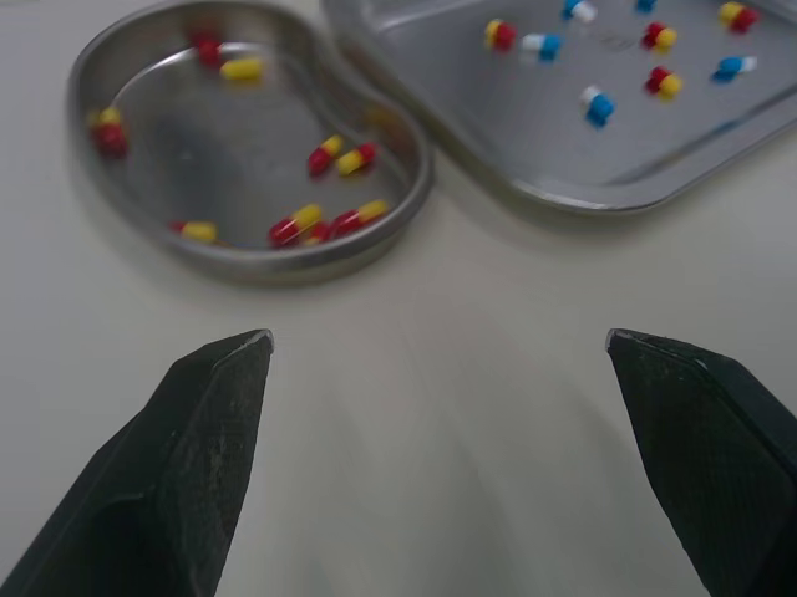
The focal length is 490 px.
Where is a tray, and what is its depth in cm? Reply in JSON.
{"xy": [219, 148], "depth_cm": 22.1}
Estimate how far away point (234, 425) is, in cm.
7.9
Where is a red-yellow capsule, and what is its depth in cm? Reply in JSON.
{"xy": [287, 230], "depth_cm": 18.2}
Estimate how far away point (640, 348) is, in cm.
9.0
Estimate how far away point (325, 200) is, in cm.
20.4
